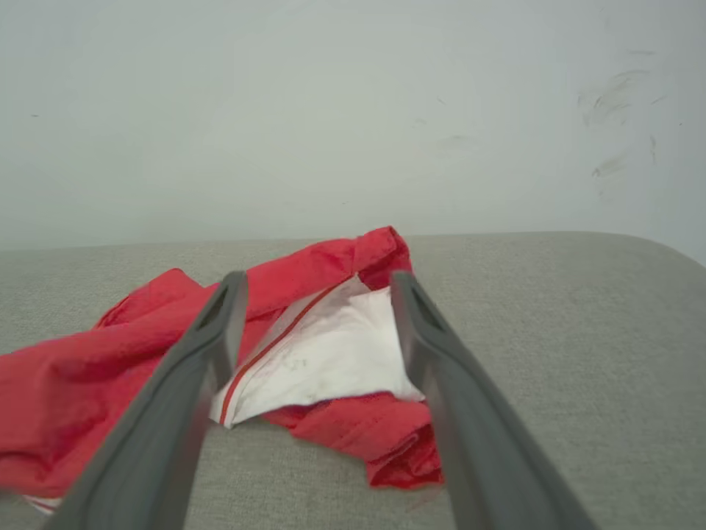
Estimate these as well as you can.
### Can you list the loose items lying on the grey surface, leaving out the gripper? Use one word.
Cloth

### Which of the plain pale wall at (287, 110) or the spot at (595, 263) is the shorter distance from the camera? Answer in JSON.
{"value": "spot at (595, 263)"}

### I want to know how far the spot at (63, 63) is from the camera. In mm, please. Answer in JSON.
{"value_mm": 474}

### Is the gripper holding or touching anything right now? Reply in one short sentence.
The fingers are open on either side of the white part of the cloth, and it isn't clear whether they are touching it.

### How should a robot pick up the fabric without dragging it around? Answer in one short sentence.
Pinch a raised fold gently between the fingers and lift it slowly straight up.

